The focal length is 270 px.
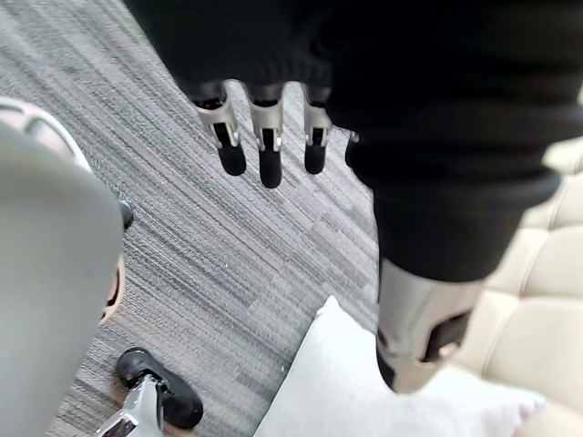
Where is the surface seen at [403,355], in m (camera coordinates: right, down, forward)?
(0.031, 0.038, 0.080)

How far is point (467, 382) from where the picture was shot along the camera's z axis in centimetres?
41.4

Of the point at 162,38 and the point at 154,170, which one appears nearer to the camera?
the point at 162,38

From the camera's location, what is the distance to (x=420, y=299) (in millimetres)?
68

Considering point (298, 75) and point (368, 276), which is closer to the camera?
point (298, 75)

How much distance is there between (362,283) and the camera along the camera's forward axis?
709 millimetres

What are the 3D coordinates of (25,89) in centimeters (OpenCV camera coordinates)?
(-48.2, -24.1, 47.8)

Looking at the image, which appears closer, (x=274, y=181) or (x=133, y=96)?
(x=274, y=181)

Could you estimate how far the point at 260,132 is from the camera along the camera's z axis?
6.06 inches

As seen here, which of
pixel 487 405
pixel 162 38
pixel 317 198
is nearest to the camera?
pixel 162 38

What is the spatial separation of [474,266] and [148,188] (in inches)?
23.25

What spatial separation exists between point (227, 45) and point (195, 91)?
45 millimetres

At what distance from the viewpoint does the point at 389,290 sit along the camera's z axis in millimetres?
74

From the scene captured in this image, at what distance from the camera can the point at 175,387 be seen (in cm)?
50.4

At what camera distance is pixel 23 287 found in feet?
0.493

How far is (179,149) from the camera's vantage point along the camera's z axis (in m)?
0.567

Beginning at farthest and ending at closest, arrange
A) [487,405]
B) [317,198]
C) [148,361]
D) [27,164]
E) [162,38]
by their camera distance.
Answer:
[317,198] > [148,361] > [487,405] > [27,164] > [162,38]

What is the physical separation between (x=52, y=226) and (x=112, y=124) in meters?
0.465

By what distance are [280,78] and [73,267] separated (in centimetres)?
18.6

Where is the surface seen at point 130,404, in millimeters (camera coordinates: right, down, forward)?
(-234, 249, 382)

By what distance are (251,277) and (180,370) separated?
221 millimetres

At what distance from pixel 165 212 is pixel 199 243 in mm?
90

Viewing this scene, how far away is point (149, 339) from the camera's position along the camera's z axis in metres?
0.520
